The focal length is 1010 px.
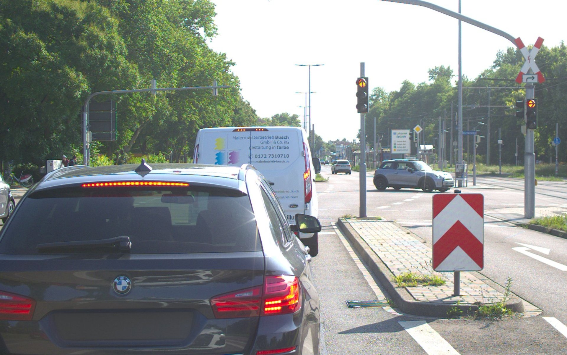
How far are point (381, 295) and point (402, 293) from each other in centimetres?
72

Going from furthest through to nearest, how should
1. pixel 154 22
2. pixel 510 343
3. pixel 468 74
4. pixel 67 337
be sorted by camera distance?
pixel 154 22, pixel 468 74, pixel 510 343, pixel 67 337

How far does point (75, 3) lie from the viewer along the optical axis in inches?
2310

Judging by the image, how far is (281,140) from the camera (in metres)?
14.8

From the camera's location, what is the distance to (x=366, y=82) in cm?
2297

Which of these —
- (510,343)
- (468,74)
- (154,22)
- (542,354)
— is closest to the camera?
(542,354)

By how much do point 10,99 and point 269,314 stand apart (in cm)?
5504

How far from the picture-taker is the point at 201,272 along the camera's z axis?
452 cm

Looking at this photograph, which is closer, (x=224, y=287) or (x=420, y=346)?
(x=224, y=287)

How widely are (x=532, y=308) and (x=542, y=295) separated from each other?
1.04 metres

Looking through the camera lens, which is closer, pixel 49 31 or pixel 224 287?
pixel 224 287

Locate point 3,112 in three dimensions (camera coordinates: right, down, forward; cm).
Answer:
(-1567, -345, 5710)

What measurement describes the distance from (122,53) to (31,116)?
646 centimetres

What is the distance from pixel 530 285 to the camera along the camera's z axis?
12.0m

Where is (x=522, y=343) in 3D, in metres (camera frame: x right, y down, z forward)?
(2.31, 1.61, 9.70)

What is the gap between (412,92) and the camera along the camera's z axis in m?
9.98

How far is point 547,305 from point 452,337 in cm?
210

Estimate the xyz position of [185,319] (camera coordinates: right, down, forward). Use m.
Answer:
(-0.43, 0.65, 4.56)

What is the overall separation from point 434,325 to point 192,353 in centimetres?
523

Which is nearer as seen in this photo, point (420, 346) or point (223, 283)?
point (223, 283)

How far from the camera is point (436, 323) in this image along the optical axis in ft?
30.2

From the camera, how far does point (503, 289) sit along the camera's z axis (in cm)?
1041

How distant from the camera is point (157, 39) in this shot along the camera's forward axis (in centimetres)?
6844
